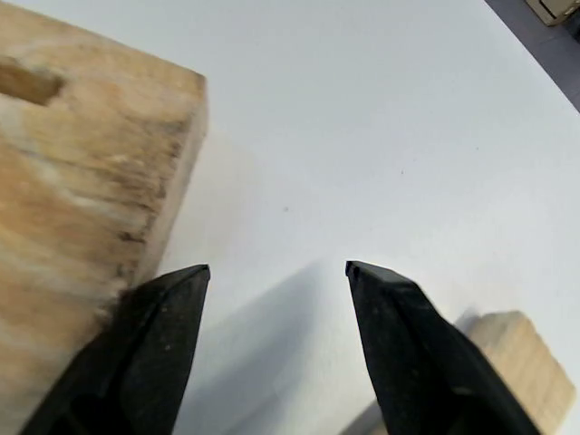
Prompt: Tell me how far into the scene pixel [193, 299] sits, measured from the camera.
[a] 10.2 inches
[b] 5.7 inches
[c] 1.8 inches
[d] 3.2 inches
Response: d

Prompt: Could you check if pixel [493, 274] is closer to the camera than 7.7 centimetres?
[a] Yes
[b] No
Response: b

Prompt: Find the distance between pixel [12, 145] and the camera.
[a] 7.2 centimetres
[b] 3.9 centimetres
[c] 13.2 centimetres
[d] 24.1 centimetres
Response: a

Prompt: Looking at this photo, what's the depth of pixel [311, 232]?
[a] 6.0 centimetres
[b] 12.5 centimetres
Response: b

